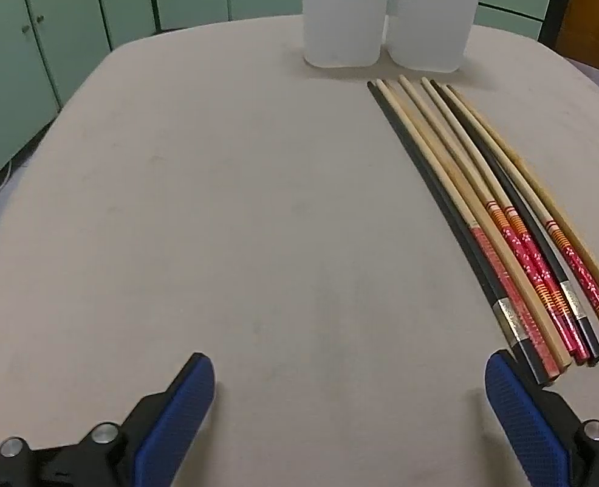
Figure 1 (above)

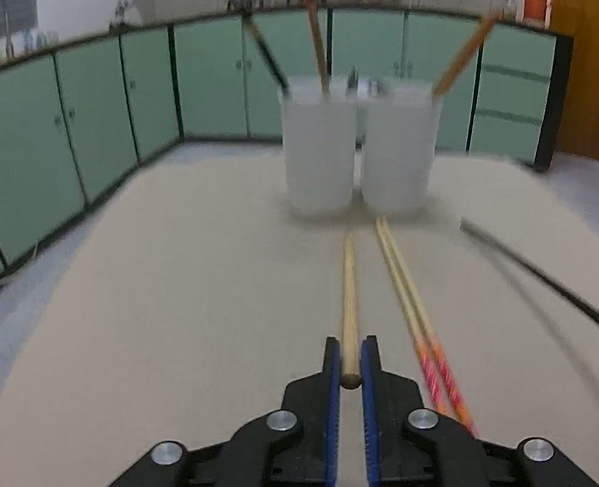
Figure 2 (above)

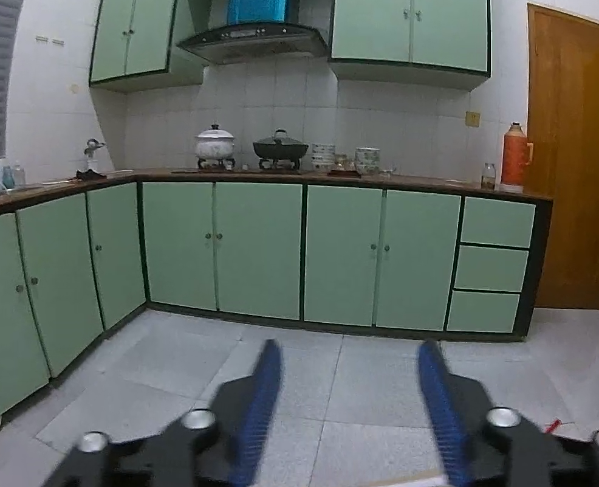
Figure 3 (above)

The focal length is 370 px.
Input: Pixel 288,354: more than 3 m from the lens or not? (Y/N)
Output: N.
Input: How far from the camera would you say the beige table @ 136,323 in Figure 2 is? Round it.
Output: 0.26 m.
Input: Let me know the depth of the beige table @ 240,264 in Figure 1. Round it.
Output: 0.16 m.
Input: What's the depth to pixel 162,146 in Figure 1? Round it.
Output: 0.22 m.
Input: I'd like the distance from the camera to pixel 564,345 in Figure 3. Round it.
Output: 1.59 m.
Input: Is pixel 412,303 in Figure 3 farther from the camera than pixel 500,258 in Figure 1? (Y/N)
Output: Y.
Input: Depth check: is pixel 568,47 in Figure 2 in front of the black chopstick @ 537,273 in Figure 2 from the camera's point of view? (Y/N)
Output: N.
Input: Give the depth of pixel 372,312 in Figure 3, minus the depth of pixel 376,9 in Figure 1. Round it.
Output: 1.54 m.
